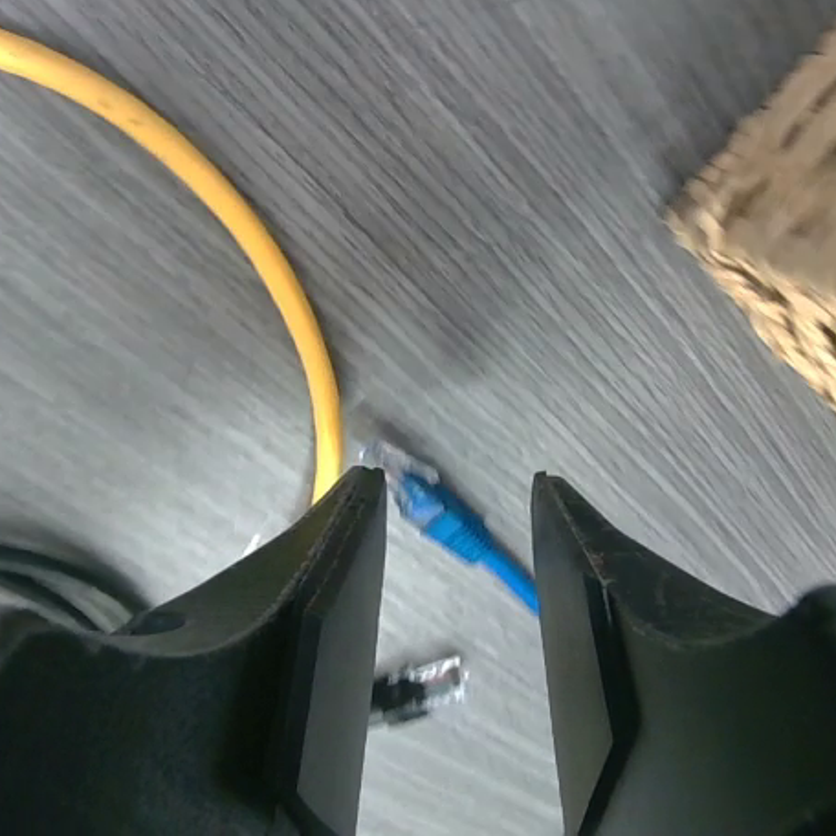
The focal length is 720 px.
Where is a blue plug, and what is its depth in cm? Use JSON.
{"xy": [450, 530], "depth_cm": 18.2}
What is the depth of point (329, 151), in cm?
14.2
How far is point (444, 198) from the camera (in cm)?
15.2
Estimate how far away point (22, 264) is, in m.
0.137
